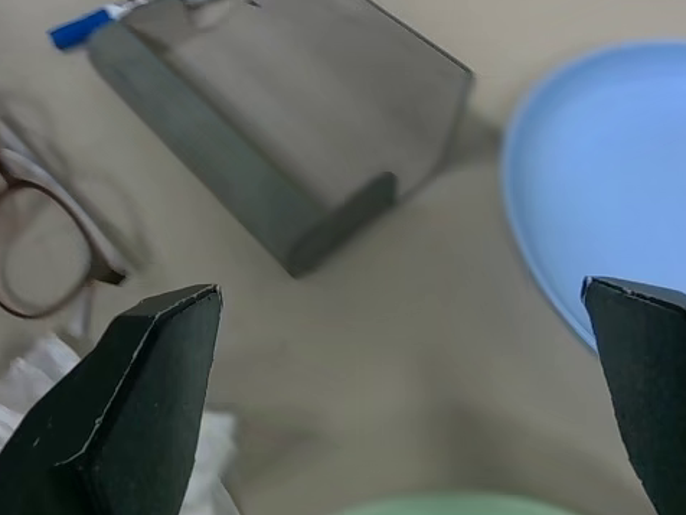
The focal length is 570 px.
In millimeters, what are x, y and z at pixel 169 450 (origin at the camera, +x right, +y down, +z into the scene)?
(-23, 26, 78)

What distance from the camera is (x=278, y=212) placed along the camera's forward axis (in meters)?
0.224

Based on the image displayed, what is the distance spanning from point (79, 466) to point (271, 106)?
22.2cm

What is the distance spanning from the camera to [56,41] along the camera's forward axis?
280 millimetres

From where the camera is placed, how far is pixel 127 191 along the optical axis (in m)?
0.234

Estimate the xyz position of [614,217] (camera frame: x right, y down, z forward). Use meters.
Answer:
(0.106, -0.016, 0.225)

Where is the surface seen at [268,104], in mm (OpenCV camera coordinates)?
(-34, -70, 261)

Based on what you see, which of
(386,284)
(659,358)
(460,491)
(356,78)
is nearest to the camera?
(659,358)

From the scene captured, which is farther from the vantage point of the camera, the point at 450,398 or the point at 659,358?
the point at 450,398

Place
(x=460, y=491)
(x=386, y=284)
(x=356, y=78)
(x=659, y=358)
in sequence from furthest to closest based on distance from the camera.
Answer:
1. (x=356, y=78)
2. (x=386, y=284)
3. (x=460, y=491)
4. (x=659, y=358)

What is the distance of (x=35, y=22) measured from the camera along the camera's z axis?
29.3cm

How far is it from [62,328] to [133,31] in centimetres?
15.4

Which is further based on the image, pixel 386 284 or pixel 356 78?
pixel 356 78

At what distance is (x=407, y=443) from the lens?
184mm

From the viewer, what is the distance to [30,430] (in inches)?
2.40

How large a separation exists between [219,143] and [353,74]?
2.90 inches

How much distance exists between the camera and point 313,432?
0.607 feet

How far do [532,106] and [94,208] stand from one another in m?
0.186

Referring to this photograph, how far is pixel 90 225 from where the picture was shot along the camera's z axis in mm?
224

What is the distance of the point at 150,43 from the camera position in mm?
277

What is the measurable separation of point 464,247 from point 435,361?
0.048 metres

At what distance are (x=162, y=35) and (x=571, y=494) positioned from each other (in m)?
0.264

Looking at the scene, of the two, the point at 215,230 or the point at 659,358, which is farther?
the point at 215,230
